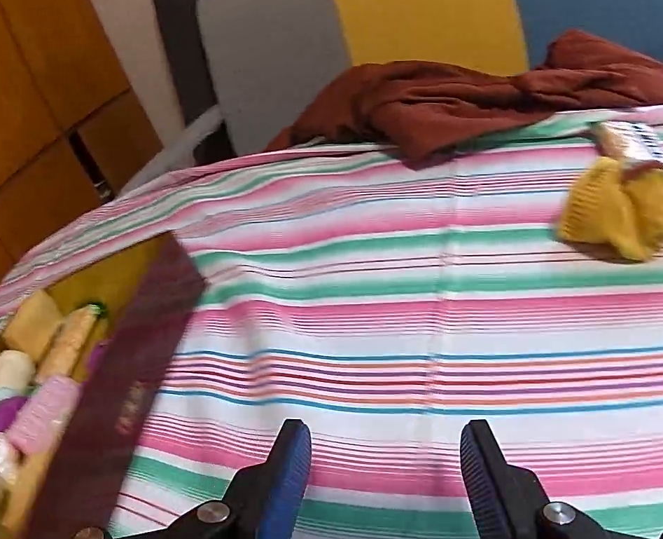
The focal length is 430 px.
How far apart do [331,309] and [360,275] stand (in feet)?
0.103

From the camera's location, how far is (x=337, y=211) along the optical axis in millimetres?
342

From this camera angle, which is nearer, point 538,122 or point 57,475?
point 57,475

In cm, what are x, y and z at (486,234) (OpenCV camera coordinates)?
(9.8, -2.4, 26.0)

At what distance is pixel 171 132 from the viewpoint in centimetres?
150.2

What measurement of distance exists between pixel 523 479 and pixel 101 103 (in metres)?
1.559

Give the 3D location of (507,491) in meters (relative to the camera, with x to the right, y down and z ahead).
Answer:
(0.036, 0.046, 0.076)

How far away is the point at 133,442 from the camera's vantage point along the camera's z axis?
218 mm

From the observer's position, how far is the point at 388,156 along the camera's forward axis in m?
0.394

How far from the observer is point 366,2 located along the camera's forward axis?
31.98 inches

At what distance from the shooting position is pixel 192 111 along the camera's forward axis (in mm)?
1180

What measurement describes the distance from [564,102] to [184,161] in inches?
32.12

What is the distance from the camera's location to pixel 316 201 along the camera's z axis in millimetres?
366

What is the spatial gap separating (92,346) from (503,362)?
34.7cm

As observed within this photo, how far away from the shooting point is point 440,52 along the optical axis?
2.685 ft

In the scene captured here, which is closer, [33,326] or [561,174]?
[561,174]

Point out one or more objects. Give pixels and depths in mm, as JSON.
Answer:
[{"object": "small packet", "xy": [629, 137], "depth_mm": 267}, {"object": "box", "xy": [128, 373], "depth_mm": 228}, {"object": "crumpled maroon cloth", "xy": [464, 99], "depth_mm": 365}]
